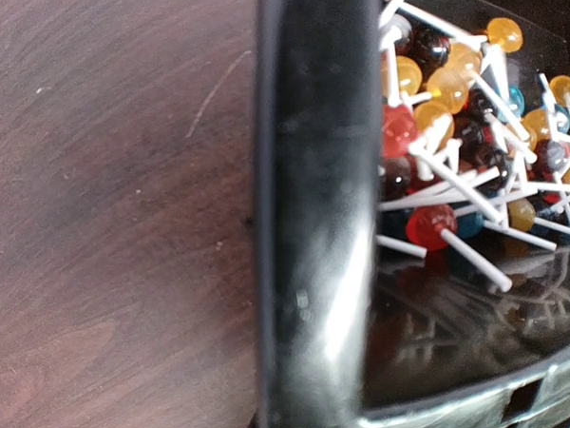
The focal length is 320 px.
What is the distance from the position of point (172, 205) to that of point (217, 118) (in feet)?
0.16

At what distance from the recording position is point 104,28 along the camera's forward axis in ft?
0.46

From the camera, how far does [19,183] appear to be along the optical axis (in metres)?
0.14

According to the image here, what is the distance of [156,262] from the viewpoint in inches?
6.09

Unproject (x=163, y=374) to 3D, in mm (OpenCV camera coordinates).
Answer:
(-70, 91, 159)

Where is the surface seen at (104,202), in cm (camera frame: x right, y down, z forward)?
(-9.4, -0.7, 14.9)

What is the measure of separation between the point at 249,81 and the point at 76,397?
0.712 ft

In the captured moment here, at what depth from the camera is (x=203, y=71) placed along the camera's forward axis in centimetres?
15.1

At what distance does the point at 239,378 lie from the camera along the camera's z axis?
0.541 feet

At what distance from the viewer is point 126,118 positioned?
0.483 feet

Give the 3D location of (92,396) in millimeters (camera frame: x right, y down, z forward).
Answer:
(-123, 112, 154)

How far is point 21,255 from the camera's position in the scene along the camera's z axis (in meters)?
0.14

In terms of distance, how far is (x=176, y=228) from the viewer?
15.5 centimetres

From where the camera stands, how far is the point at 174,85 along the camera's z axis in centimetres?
14.9

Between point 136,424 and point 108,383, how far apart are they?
3.4 cm

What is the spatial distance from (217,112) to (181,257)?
0.07 m

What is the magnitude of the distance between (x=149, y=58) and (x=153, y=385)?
0.18m

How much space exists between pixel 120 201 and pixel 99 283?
4.7 cm
